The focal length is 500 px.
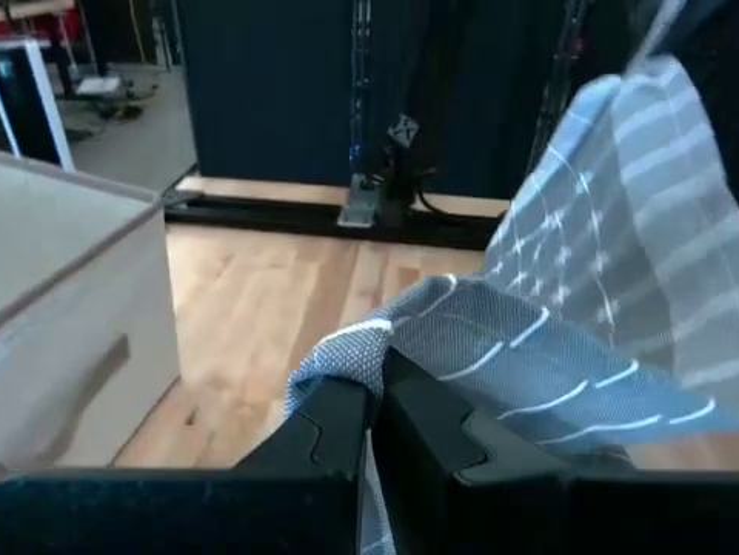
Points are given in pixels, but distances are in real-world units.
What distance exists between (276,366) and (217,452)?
0.398 ft

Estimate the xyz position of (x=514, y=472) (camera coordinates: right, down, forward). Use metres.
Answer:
(0.016, 0.022, 0.058)

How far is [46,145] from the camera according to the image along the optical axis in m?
1.572

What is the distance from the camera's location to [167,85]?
15.652 ft

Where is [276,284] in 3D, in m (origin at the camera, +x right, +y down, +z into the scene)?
(-0.127, 0.009, 0.666)

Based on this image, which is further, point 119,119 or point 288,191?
point 119,119

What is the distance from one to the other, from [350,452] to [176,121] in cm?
449.4

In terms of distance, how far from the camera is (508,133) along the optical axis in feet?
4.424

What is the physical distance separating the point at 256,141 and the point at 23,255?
3.730 feet

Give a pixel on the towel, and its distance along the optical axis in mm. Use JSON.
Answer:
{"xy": [353, 353], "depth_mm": 90}

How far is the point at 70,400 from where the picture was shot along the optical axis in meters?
0.339

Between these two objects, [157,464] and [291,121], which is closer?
[157,464]

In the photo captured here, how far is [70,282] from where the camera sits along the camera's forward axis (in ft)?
1.030

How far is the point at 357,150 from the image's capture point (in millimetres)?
1475

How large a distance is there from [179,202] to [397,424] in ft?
2.729

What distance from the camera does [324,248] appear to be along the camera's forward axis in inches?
29.67

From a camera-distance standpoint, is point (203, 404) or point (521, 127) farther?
point (521, 127)

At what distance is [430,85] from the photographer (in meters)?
0.613
